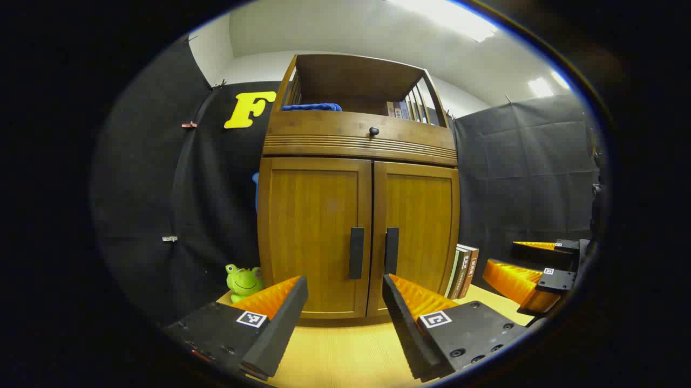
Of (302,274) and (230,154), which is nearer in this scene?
(302,274)

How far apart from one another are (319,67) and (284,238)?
31.78 inches

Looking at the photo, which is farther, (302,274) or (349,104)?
(349,104)

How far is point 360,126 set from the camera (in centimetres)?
43.3

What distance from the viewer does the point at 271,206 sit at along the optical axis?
392 mm

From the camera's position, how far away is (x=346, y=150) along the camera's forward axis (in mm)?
422

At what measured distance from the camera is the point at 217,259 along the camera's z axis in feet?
2.335

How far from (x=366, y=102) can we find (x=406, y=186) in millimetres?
695

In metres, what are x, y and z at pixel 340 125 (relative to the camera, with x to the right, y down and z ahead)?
(-0.008, -0.218, 0.427)

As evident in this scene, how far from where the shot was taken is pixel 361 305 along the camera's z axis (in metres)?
0.410

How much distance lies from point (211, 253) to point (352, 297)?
0.809 metres

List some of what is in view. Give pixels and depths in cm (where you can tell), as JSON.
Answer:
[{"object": "open shelf", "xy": [356, 92], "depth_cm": 77.8}, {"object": "shoe cabinet", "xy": [359, 215], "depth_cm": 42.1}, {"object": "drawer", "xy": [361, 132], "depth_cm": 43.1}, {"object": "table", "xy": [345, 350]}, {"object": "folded blue cloth", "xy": [311, 106], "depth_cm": 46.5}, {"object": "green frog toy", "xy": [243, 281], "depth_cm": 44.8}]

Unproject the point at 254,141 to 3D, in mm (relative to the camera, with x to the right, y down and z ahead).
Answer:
(-486, -343, 808)

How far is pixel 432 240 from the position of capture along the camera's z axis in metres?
0.433

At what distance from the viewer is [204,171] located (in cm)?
70.7

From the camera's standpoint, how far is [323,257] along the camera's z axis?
16.02 inches

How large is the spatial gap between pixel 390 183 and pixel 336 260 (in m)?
0.264

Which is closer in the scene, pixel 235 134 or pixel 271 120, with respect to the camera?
pixel 271 120
